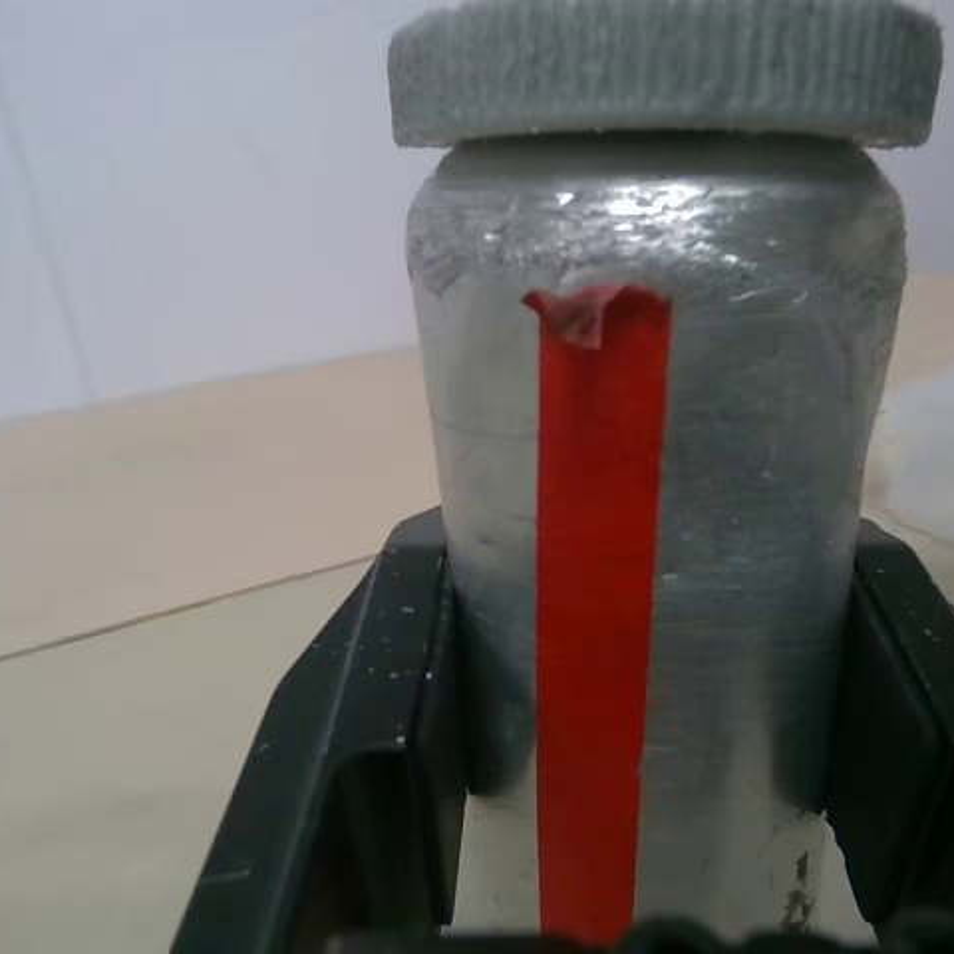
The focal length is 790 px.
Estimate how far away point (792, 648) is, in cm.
6.6
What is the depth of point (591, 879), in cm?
7.2
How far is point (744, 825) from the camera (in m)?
0.071
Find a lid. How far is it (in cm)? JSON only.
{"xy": [664, 72], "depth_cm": 5.3}
